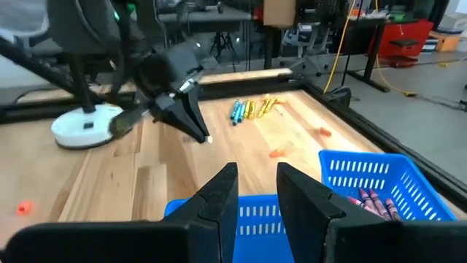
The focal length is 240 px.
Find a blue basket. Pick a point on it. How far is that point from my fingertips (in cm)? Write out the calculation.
Where the fingertips would meet: at (261, 171), depth ≈ 10.9 cm
Blue basket: at (387, 172), depth ≈ 30.4 cm
Ahead = object depth − fingertip depth = 30.4 − 10.9 = 19.5 cm
Right of the fingertips ≈ 18.2 cm
Down from the fingertips ≈ 3.6 cm
Distance = √(ahead² + right² + down²) = √(19.5² + 18.2² + 3.6²) = 26.9 cm
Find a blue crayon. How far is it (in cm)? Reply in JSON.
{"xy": [237, 102], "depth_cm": 56.0}
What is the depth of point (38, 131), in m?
0.466
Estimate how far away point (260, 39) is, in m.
3.371
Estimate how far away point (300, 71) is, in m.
3.280
